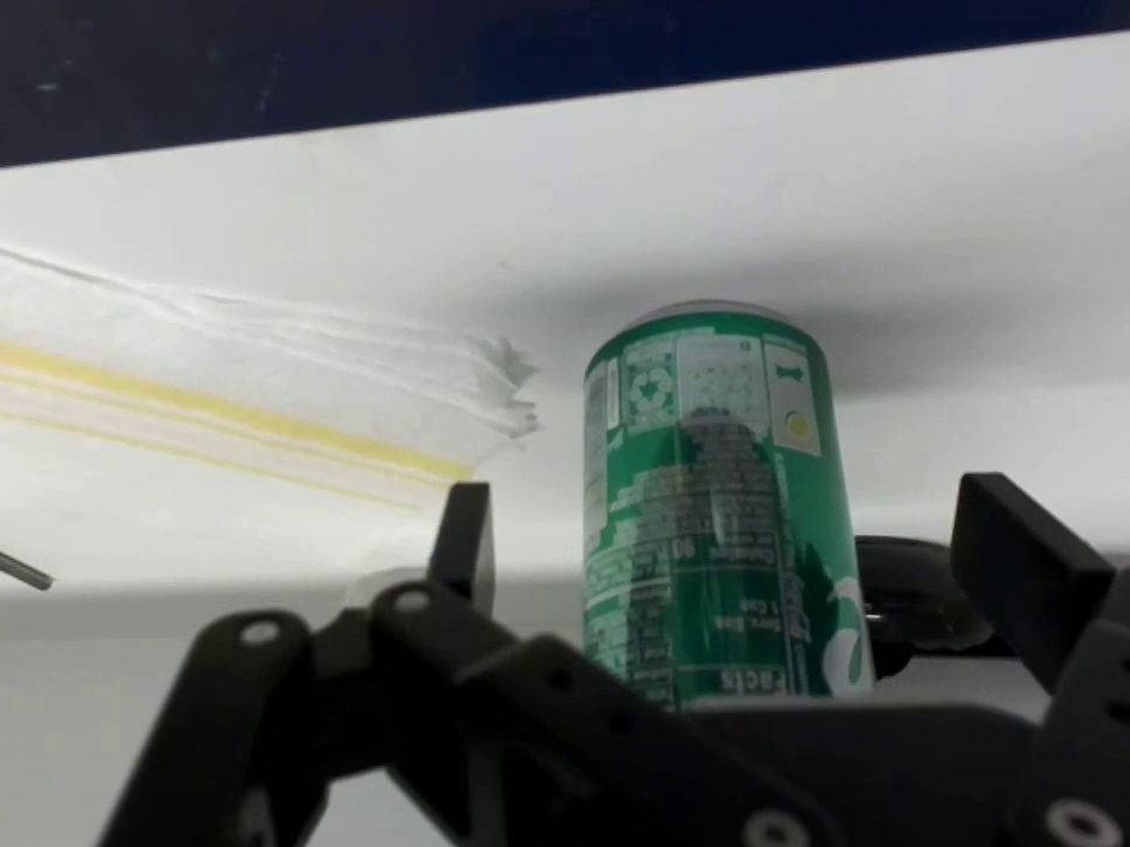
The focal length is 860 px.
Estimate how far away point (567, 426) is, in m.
0.239
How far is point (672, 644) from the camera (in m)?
0.157
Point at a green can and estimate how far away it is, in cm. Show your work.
Pixel: (712, 507)
Endpoints: (583, 513), (846, 493)
Apparent span = √((846 - 583)² + (513 - 493)²) = 264 px
Real span ≈ 5.5 cm
Depth = focal length · real span / apparent span = 860 · 5.5 / 264 = 17.9 cm
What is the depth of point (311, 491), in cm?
27.9
